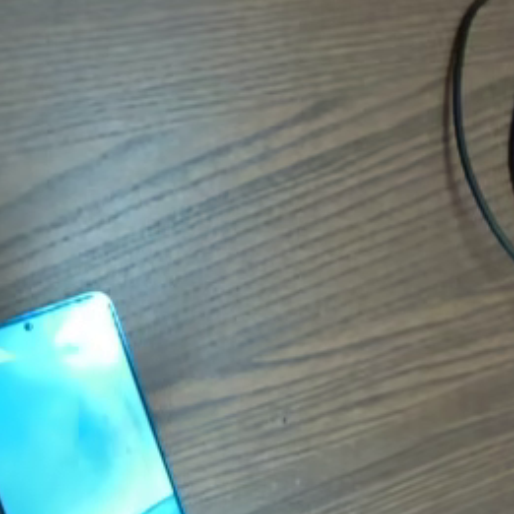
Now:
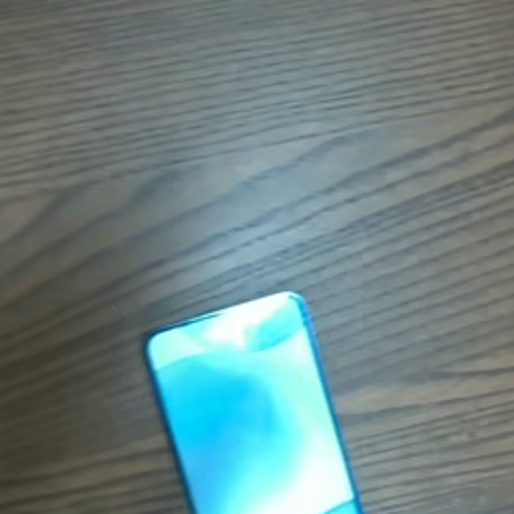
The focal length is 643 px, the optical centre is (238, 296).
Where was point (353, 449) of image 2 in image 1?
[171, 445]
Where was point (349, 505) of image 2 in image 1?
[169, 501]
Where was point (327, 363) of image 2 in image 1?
[141, 361]
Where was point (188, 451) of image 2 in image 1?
out of view
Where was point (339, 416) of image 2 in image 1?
[155, 414]
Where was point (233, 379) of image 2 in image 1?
[42, 386]
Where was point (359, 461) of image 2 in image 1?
[178, 456]
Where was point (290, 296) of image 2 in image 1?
[98, 297]
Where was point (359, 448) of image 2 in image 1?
[177, 442]
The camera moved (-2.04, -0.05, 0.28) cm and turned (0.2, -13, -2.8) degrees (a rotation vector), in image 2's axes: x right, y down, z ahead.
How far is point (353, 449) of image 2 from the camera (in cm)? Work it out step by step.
In image 1: (171, 445)
Lens distortion: small
Corrected for the turn = (171, 445) rotated by (-0.2, 13, 2.8) degrees = (310, 448)
Parallax in x = 310 − 353 = -43 px
Pixels from centre = 310 − 238 = 72 px
Depth = (focal length × move right − pixels from centre × move ahead) ÷ parallax = (643 × (-2.04) − 72 × 0.28) ÷ (-43) = (-1311.72 − 20.16) ÷ (-43) = -1331.88 ÷ (-43) = 31.0 cm
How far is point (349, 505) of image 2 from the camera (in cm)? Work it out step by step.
In image 1: (169, 501)
Lens distortion: small
Corrected for the turn = (169, 501) rotated by (-0.2, 13, 2.8) degrees = (305, 503)
Parallax in x = 305 − 349 = -44 px
Pixels from centre = 305 − 238 = 67 px
Depth = (focal length × move right − pixels from centre × move ahead) ÷ parallax = (643 × (-2.04) − 67 × 0.28) ÷ (-44) = (-1311.72 − 18.76) ÷ (-44) = -1330.48 ÷ (-44) = 30.2 cm
